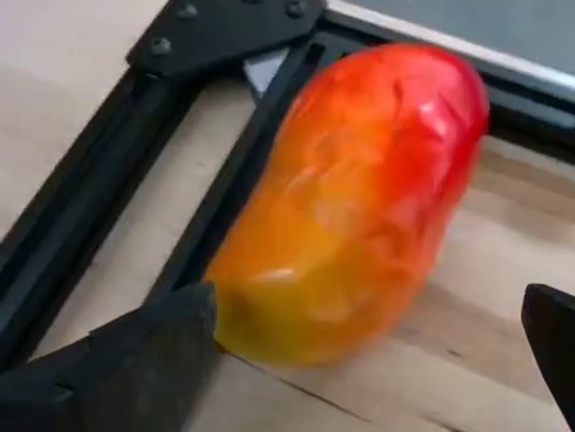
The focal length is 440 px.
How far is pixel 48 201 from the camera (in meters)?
0.17

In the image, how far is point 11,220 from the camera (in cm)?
17.7

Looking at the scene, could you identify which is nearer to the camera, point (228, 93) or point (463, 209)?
point (463, 209)

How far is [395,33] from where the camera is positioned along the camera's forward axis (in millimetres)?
176

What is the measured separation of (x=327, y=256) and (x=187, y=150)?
89mm

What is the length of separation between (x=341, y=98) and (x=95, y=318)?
0.11m

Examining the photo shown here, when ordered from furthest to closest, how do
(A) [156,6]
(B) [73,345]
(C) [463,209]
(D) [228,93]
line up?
(A) [156,6]
(D) [228,93]
(C) [463,209]
(B) [73,345]

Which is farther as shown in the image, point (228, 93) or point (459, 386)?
point (228, 93)

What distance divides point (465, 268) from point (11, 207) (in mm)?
174

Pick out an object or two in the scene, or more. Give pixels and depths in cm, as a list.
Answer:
- red-and-orange oval fruit [343, 211]: 11.8 cm

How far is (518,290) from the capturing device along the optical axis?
0.15 metres

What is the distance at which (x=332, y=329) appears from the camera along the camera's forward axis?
12.0 cm

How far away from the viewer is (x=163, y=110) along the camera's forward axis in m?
0.18

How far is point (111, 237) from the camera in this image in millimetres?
169

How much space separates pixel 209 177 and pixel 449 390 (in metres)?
0.12

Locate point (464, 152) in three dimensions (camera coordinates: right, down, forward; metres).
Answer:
(0.056, -0.020, 0.134)

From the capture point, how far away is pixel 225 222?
157mm

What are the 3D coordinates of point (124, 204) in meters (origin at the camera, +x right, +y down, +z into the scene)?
(-0.061, -0.004, 0.173)
